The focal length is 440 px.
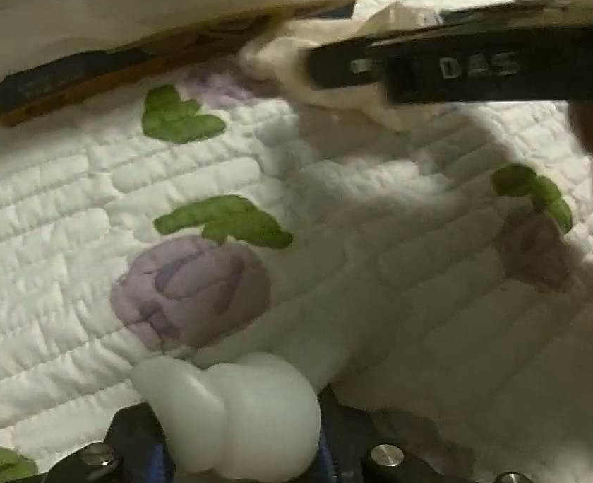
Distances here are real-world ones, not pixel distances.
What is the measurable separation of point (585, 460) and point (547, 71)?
125mm

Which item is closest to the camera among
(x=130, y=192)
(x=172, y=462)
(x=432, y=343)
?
(x=172, y=462)

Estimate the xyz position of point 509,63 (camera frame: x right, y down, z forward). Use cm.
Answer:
(5.3, -4.3, 9.2)

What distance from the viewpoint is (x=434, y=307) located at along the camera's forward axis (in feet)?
0.459

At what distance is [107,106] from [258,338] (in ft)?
0.429

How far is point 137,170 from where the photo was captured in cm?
16.3

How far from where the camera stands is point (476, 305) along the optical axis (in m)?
0.143

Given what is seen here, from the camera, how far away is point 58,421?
0.344 feet

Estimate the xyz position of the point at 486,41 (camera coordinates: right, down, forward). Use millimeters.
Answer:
(48, -49, 93)

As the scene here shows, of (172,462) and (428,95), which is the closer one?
(172,462)

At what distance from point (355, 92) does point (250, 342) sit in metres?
0.114

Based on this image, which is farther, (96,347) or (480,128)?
(480,128)

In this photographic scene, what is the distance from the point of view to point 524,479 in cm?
7.1

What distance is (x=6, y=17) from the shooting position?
12.1 centimetres

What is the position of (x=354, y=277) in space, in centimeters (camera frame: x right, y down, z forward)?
(1.9, 1.2, 14.2)

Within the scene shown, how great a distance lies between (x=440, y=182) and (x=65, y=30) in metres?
0.167

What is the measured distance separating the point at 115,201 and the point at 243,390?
0.099 metres

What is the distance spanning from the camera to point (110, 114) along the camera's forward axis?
0.178m

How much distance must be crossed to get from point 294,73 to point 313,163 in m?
0.048

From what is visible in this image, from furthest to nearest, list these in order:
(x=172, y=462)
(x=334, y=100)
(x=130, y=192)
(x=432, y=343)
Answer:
(x=334, y=100)
(x=130, y=192)
(x=432, y=343)
(x=172, y=462)

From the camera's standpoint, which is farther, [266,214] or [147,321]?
[266,214]

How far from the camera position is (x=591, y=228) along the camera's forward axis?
18.0 cm

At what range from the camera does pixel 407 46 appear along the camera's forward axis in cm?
10.5
